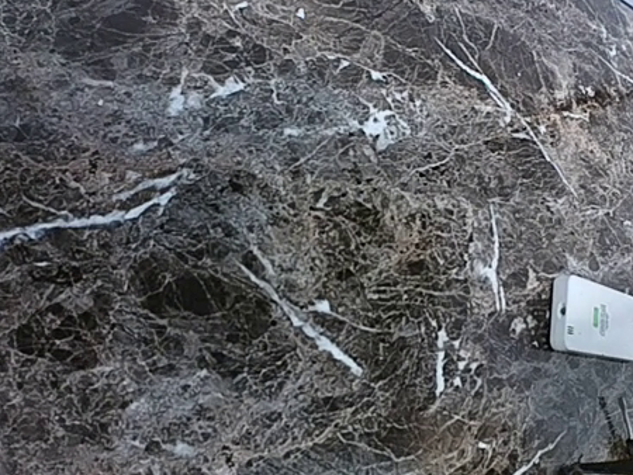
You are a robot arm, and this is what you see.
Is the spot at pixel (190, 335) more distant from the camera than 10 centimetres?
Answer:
yep
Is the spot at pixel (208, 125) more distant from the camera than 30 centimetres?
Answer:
nope
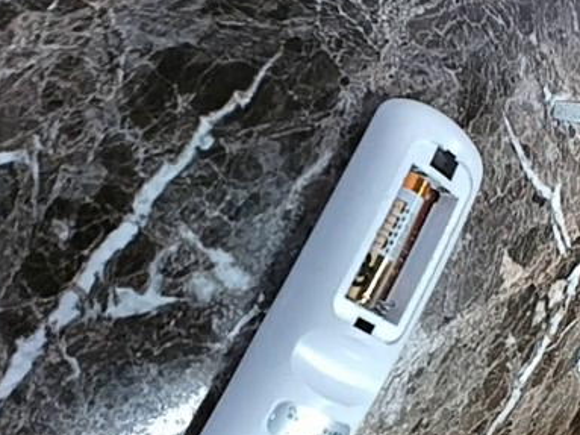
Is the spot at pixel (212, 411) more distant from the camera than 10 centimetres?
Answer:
yep
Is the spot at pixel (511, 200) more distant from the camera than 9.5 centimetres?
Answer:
yep
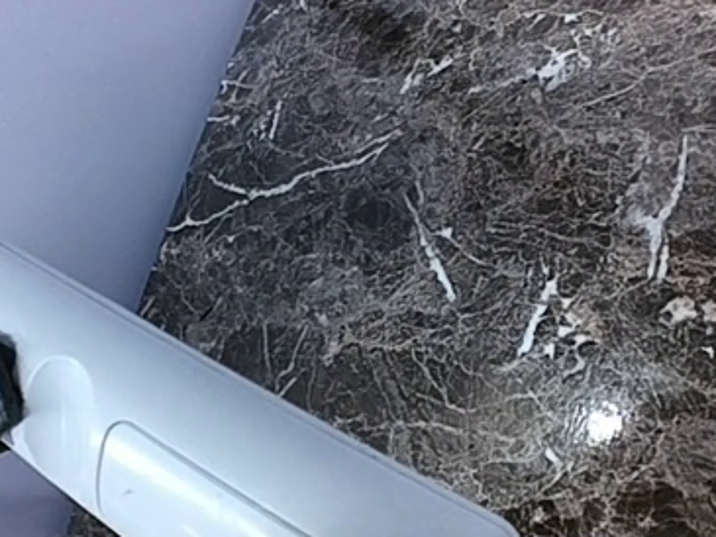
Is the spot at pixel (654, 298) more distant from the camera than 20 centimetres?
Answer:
yep
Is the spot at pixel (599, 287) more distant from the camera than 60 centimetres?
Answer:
nope
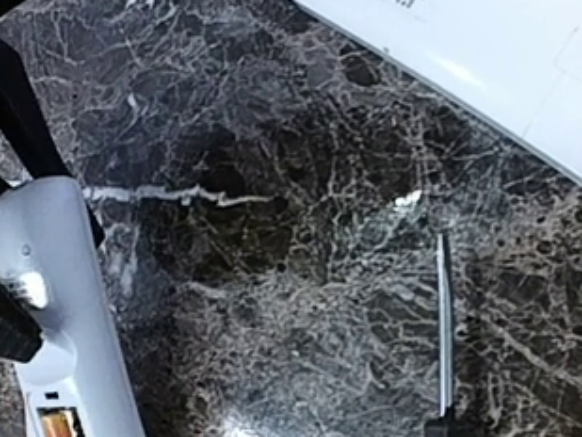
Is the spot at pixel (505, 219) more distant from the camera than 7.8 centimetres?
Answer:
yep
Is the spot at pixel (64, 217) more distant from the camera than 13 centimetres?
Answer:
yep
